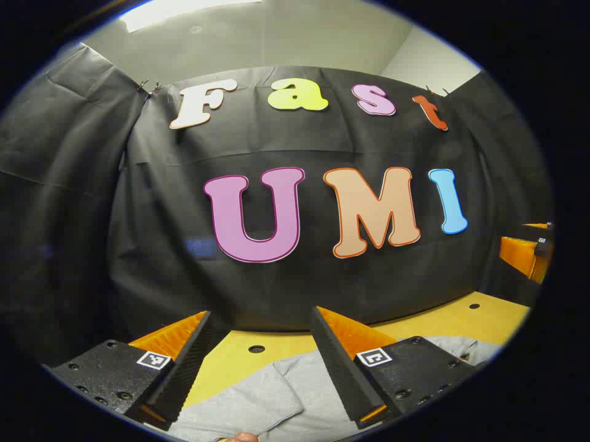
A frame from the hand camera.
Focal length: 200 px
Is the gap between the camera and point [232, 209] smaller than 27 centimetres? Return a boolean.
False

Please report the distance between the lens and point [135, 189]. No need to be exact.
0.55 metres

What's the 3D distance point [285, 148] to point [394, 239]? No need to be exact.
0.51 metres

